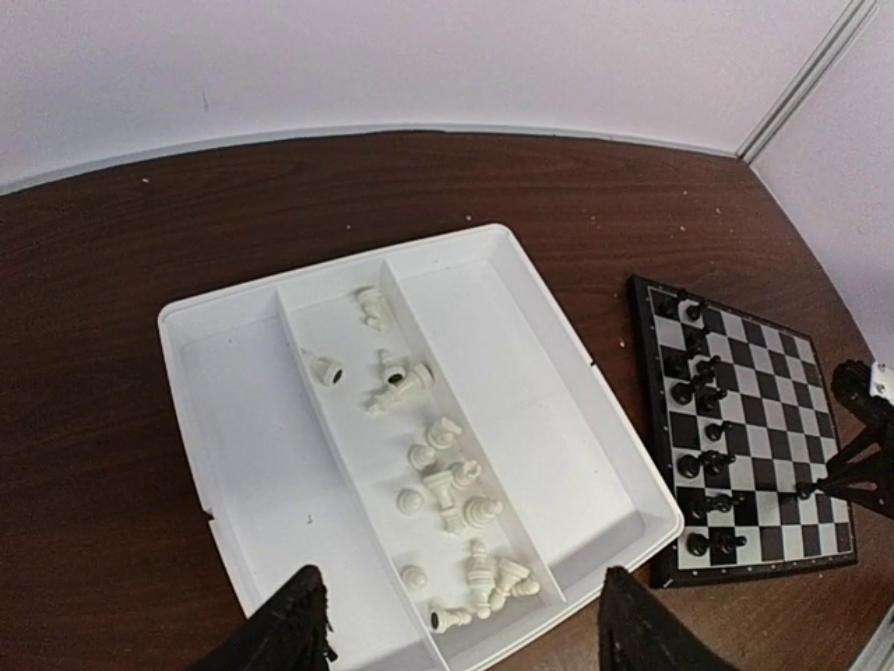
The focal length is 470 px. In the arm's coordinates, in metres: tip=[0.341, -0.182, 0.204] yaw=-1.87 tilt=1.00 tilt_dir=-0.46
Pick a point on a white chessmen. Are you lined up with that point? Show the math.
White chessmen: at (482, 510)
Where the gripper would land if lowered vertically: (385, 601)
Error right in the picture ≈ 0.055 m
Error up in the picture ≈ 0.058 m
Picture right, in the arm's axes = (cos(yaw), sin(yaw)) = (cos(-1.87), sin(-1.87)) = (-0.295, -0.956)
Picture up, in the arm's axes = (-sin(yaw), cos(yaw)) = (0.956, -0.295)
Move = error right · picture right + error up · picture up = 0.055 · (-0.295, -0.956) + 0.058 · (0.956, -0.295) = (0.039, -0.070) m
Target = tip + move = (0.341, -0.182) + (0.039, -0.070) = (0.380, -0.252) m
Distance to move = √(0.039² + (-0.070)²) = 0.080 m
Lined up (within 0.02 m)? 0.080 ≥ 0.02, so no
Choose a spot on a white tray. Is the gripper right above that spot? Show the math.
White tray: at (299, 474)
Where the gripper would land if lowered vertically: (385, 601)
Error right in the picture ≈ -0.058 m
Error up in the picture ≈ 0.073 m
Picture right, in the arm's axes = (cos(yaw), sin(yaw)) = (cos(-1.87), sin(-1.87)) = (-0.295, -0.956)
Picture up, in the arm's axes = (-sin(yaw), cos(yaw)) = (0.956, -0.295)
Move = error right · picture right + error up · picture up = -0.058 · (-0.295, -0.956) + 0.073 · (0.956, -0.295) = (0.087, 0.034) m
Target = tip + move = (0.341, -0.182) + (0.087, 0.034) = (0.428, -0.148) m
Distance to move = √(0.087² + 0.034²) = 0.093 m
Lined up (within 0.02 m)? 0.093 ≥ 0.02, so no
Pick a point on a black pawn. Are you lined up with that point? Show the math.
Black pawn: at (715, 432)
Where the gripper would land if lowered vertically: (385, 601)
Error right in the picture ≈ 0.259 m
Error up in the picture ≈ 0.123 m
Picture right, in the arm's axes = (cos(yaw), sin(yaw)) = (cos(-1.87), sin(-1.87)) = (-0.295, -0.956)
Picture up, in the arm's axes = (-sin(yaw), cos(yaw)) = (0.956, -0.295)
Move = error right · picture right + error up · picture up = 0.259 · (-0.295, -0.956) + 0.123 · (0.956, -0.295) = (0.041, -0.284) m
Target = tip + move = (0.341, -0.182) + (0.041, -0.284) = (0.382, -0.466) m
Distance to move = √(0.041² + (-0.284)²) = 0.287 m
Lined up (within 0.02 m)? 0.287 ≥ 0.02, so no
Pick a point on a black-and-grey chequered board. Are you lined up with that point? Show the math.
Black-and-grey chequered board: at (780, 439)
Where the gripper would land if lowered vertically: (385, 601)
Error right in the picture ≈ 0.359 m
Error up in the picture ≈ 0.122 m
Picture right, in the arm's axes = (cos(yaw), sin(yaw)) = (cos(-1.87), sin(-1.87)) = (-0.295, -0.956)
Picture up, in the arm's axes = (-sin(yaw), cos(yaw)) = (0.956, -0.295)
Move = error right · picture right + error up · picture up = 0.359 · (-0.295, -0.956) + 0.122 · (0.956, -0.295) = (0.011, -0.379) m
Target = tip + move = (0.341, -0.182) + (0.011, -0.379) = (0.352, -0.561) m
Distance to move = √(0.011² + (-0.379)²) = 0.379 m
Lined up (within 0.02 m)? 0.379 ≥ 0.02, so no
